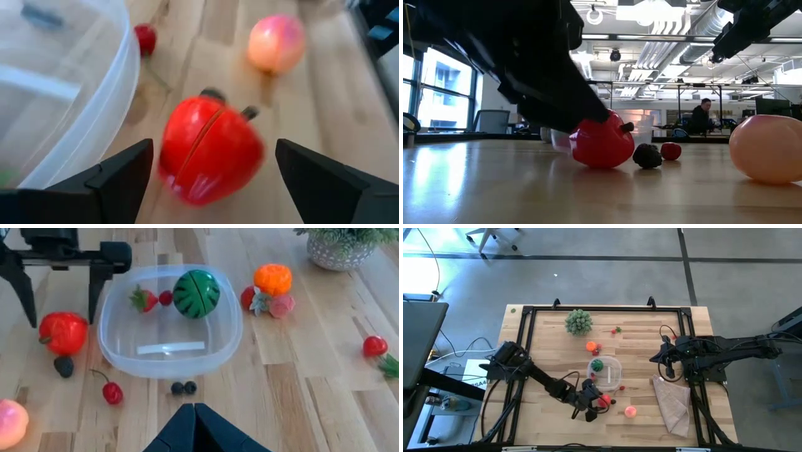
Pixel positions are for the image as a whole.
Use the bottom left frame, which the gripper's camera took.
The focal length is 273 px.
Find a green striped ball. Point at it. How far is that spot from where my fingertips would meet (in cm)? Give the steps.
Where the fingertips would meet: at (197, 415), depth ≈ 10.9 cm
Green striped ball: at (197, 292), depth ≈ 33.6 cm
Forward = object depth − fingertip depth = 33.6 − 10.9 = 22.7 cm
Right of the fingertips ≈ 2.1 cm
Down from the fingertips ≈ -11.3 cm
Distance = √(forward² + right² + down²) = √(22.7² + 2.1² + (-11.3)²) = 25.4 cm
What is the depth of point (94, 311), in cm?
35.9
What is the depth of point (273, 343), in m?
0.358
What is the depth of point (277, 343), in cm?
35.8
